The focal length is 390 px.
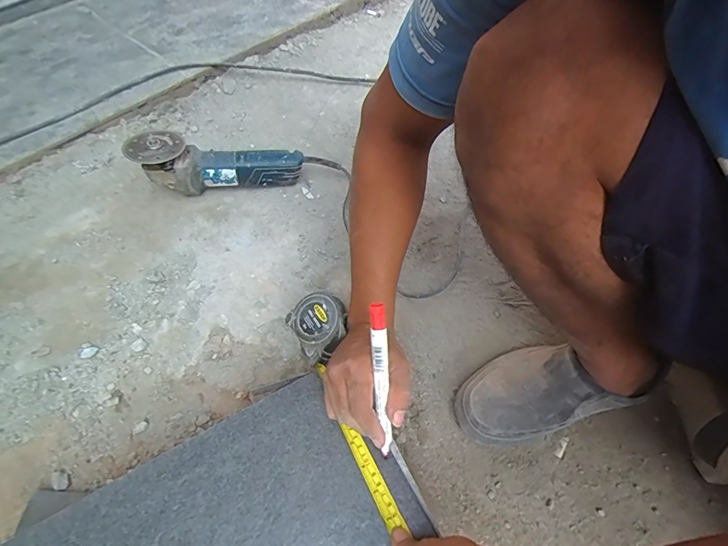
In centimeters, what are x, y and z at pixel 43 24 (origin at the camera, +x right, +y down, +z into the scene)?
(-113.6, -87.9, 136.9)

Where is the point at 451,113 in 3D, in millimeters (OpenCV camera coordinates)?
(76, -140, 338)

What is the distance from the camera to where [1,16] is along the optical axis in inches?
60.57

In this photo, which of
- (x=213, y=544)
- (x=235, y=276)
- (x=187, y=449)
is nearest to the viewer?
(x=213, y=544)

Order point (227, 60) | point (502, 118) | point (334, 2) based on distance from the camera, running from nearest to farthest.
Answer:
1. point (502, 118)
2. point (227, 60)
3. point (334, 2)

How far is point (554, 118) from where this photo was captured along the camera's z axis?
0.209 metres

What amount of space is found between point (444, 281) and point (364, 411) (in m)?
0.310

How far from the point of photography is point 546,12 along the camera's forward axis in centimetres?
20.5

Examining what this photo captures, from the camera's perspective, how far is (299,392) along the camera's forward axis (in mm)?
446

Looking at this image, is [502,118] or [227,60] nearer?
[502,118]

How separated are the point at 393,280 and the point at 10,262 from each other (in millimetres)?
651

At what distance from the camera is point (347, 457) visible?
40.2cm

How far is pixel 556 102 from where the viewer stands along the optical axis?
20.5cm

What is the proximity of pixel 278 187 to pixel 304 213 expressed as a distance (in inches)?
3.11

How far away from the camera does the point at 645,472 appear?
46.1 centimetres

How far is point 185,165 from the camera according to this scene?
2.170ft

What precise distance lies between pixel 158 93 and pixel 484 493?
0.981 meters

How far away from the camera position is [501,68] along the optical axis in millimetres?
217

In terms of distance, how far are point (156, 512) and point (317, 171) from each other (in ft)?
1.889

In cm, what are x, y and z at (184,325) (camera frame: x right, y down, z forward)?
(-26.4, 7.7, 57.1)

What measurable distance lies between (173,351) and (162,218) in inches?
10.44

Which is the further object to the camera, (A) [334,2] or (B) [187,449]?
(A) [334,2]

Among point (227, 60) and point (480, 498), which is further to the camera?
point (227, 60)
